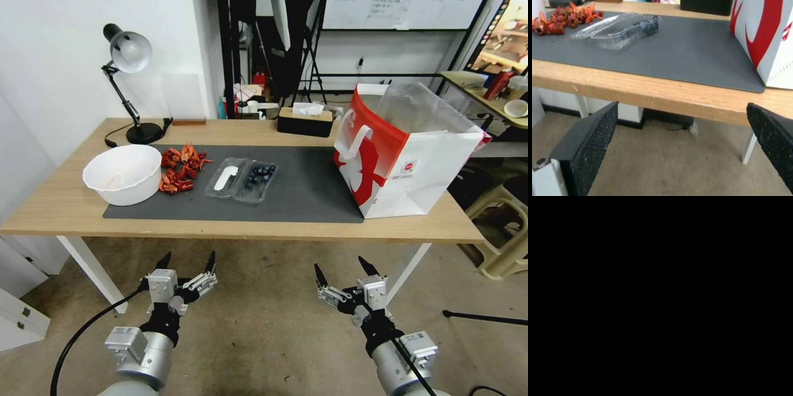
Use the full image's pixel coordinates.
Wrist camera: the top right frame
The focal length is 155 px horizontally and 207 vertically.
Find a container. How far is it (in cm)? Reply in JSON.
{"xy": [617, 30], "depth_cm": 43.6}
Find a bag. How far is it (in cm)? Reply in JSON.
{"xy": [783, 32], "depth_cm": 24.3}
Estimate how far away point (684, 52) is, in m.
0.392
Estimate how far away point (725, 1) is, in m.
0.650
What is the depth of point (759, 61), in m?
0.306
